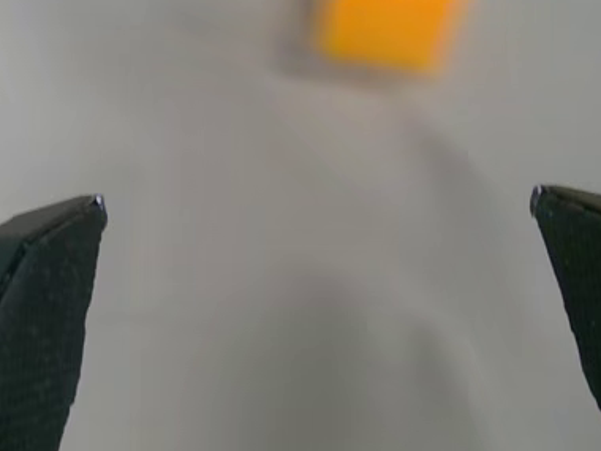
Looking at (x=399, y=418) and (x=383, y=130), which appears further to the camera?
(x=383, y=130)

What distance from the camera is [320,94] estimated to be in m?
0.149

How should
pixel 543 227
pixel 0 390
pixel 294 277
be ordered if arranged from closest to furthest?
pixel 0 390 < pixel 543 227 < pixel 294 277

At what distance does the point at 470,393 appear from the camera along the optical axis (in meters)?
0.115

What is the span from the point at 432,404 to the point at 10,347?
0.076 m

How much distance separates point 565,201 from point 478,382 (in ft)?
0.131

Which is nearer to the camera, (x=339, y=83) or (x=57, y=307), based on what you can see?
(x=57, y=307)

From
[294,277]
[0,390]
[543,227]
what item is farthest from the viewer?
[294,277]

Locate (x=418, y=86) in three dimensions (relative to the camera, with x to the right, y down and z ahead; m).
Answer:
(0.029, -0.034, 0.153)

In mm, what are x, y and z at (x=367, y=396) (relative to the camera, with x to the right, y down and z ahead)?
(12, 31, 116)

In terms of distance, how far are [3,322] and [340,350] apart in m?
0.069

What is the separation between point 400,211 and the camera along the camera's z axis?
0.445 ft

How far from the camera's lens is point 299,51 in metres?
0.155

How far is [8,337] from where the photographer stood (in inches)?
2.54

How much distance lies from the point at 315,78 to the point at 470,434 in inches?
3.41

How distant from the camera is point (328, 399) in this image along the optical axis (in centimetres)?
11.4

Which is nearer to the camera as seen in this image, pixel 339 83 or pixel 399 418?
pixel 399 418

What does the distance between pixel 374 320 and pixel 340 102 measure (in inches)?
2.14

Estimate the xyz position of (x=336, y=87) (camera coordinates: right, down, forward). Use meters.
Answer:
(0.009, -0.034, 0.151)

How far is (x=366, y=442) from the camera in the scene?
0.360 feet

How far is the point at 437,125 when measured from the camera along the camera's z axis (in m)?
0.147

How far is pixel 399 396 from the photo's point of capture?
0.116m

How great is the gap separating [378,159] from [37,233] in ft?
0.278
